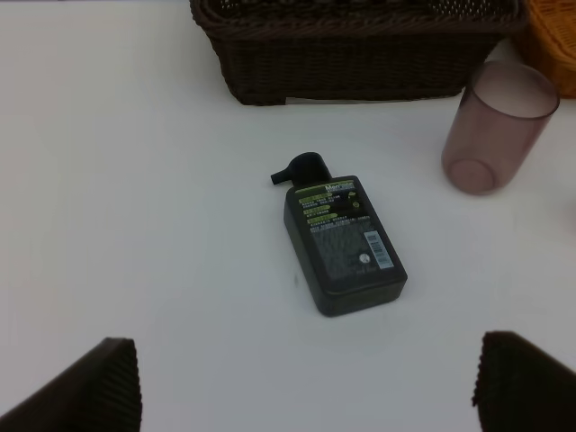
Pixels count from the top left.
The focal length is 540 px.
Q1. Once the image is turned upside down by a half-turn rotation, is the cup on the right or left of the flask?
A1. Left.

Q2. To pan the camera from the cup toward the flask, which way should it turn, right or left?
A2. Left.

